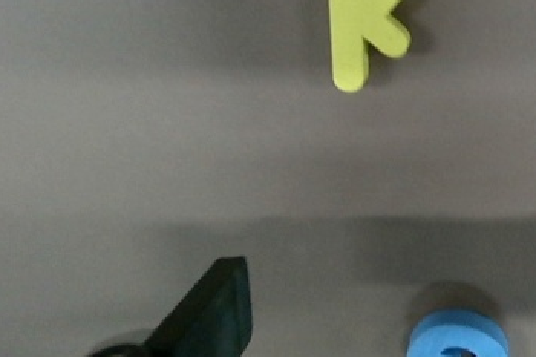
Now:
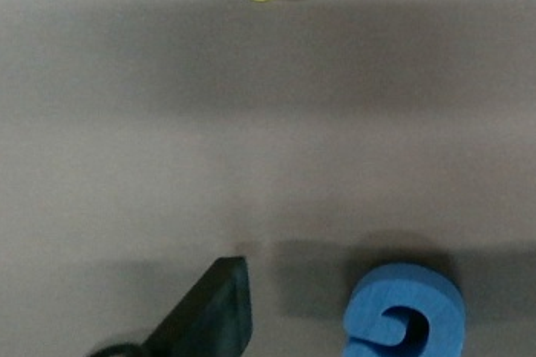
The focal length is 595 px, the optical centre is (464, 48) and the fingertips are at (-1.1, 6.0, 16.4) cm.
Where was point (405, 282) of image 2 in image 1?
[461, 327]
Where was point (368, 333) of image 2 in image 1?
out of view
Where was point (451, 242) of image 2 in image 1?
[499, 293]
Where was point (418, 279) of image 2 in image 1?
[472, 325]
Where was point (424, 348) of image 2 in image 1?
out of view
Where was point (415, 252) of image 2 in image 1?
[470, 300]
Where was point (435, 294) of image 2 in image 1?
[486, 338]
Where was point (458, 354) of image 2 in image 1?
out of view
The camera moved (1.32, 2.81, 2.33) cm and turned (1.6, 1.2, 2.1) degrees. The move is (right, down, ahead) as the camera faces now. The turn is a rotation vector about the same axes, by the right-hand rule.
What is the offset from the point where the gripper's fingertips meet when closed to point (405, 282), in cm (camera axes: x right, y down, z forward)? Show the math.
Match in image 1: (461, 327)
Lens distortion: small
With the camera's turn undone = (461, 327) rotated by (-1.6, -1.2, -2.1) degrees = (459, 348)
Shift in y = 348 - 282 = 66 px
Pixels from centre = 348 - 48 = 300 px
Depth = (focal length * move down - pixels from centre * move ahead) / shift = (595 * 2.81 - 300 * 2.33) / 66 = (1671.95 - 699) / 66 = 972.95 / 66 = 14.7 cm
Right of the camera = (x - centre x) * depth / focal length = (405 - 464) * 14.7 / 595 = -1.5 cm
Down from the camera = (y - centre y) * depth / focal length = (282 - 48) * 14.7 / 595 = 5.8 cm
From the fingertips = (right, down, depth) - fingertips = (-1.5, 5.8, 14.7) - (-1.1, 6.0, 16.4) = (-0.4, -0.2, -1.7) cm
Would the fingertips close on that exact spot? yes
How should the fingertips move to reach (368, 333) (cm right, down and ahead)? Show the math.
Match in image 1: out of view, so can't triangulate
Depth ~ 14.8 cm
Right of the camera = (x - centre x) * depth / focal length = (368 - 464) * 14.8 / 595 = -2.4 cm
Down from the camera = (y - centre y) * depth / focal length = (333 - 48) * 14.8 / 595 = 7.1 cm
From the fingertips = (right, down, depth) - fingertips = (-2.4, 7.1, 14.8) - (-1.1, 6.0, 16.4) = (-1.3, 1.1, -1.6) cm
Would the fingertips close on that exact spot? yes
